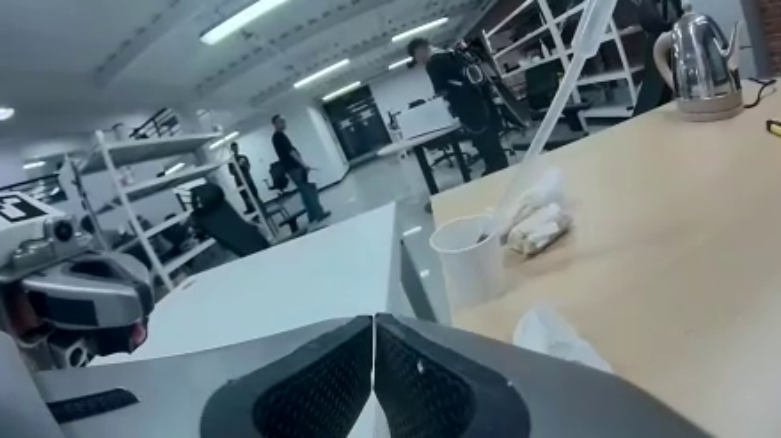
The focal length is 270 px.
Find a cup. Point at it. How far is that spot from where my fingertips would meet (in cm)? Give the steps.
Where the fingertips would meet: at (357, 313), depth ~ 10.7 cm
Cup: at (464, 250), depth ~ 23.1 cm
Forward = object depth - fingertip depth = 23.1 - 10.7 = 12.4 cm
Right of the fingertips ~ 8.8 cm
Down from the fingertips ~ 0.4 cm
Distance = sqrt(forward**2 + right**2 + down**2) = sqrt(12.4**2 + 8.8**2 + 0.4**2) = 15.2 cm
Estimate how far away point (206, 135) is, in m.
3.186
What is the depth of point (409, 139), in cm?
248.6
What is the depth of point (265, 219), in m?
3.981
